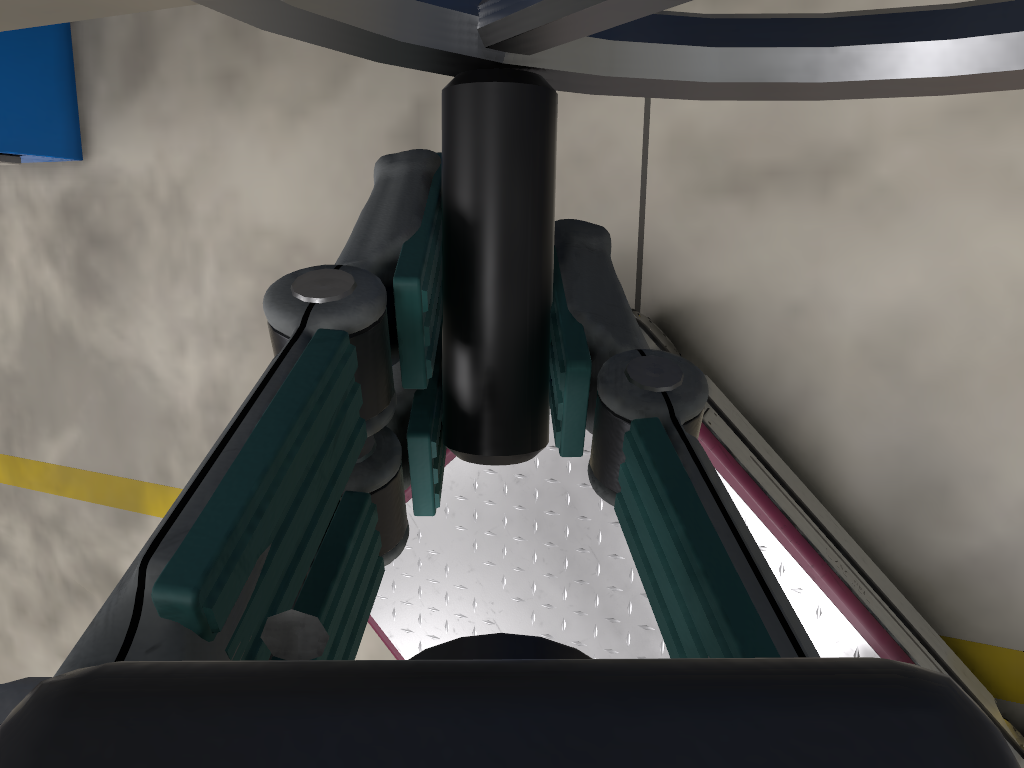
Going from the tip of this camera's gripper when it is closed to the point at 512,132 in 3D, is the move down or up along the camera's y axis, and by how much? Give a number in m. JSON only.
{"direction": "up", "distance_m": 0.023}

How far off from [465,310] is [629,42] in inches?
2.00

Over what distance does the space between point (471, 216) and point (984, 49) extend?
0.08 metres

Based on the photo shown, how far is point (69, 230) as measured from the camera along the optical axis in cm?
144.0

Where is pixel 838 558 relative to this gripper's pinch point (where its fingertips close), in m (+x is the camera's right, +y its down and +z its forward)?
(0.362, 0.205, 0.680)

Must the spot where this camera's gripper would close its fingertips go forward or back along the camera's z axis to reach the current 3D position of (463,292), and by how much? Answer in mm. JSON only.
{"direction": "back", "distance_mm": 19}

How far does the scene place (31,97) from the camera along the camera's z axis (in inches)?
50.86

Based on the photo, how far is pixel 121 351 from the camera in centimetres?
144.1

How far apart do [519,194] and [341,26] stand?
3.3 centimetres

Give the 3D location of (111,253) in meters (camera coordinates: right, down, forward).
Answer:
(-0.761, -0.248, 1.405)

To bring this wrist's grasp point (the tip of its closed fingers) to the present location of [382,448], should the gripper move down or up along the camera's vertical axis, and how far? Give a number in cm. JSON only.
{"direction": "down", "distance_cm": 2.3}

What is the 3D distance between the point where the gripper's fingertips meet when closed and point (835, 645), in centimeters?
77.3

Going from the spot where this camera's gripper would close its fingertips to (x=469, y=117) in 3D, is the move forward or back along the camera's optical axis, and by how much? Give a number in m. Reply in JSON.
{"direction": "back", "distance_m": 0.025}

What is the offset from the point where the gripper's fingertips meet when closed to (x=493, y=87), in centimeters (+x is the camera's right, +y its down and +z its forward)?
(0.0, -2.9, -2.6)

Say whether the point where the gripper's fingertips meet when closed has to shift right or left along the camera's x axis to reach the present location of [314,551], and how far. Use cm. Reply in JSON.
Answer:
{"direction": "left", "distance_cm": 1.8}

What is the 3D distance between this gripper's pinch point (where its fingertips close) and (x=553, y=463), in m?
0.73

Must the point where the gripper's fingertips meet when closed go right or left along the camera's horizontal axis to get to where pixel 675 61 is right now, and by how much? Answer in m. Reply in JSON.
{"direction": "right", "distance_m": 0.030}

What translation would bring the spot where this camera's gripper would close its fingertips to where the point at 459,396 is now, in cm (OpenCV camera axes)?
(-0.5, 1.6, -1.6)

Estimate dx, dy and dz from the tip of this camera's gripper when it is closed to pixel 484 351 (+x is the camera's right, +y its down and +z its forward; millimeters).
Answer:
(-1, 9, -19)

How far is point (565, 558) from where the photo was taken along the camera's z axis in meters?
0.87
